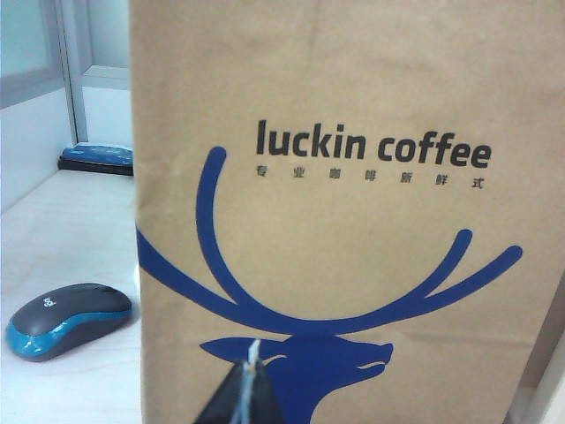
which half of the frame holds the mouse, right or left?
left

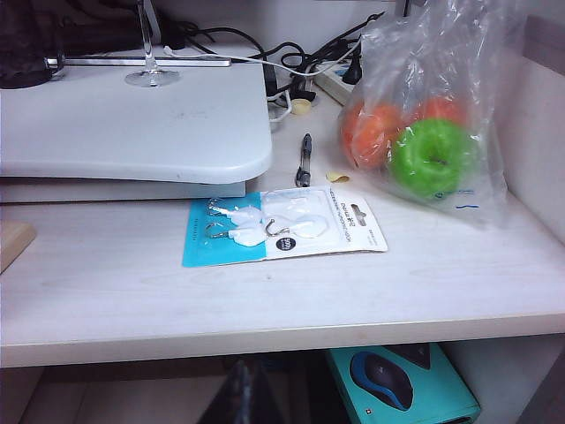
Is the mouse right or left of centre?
right

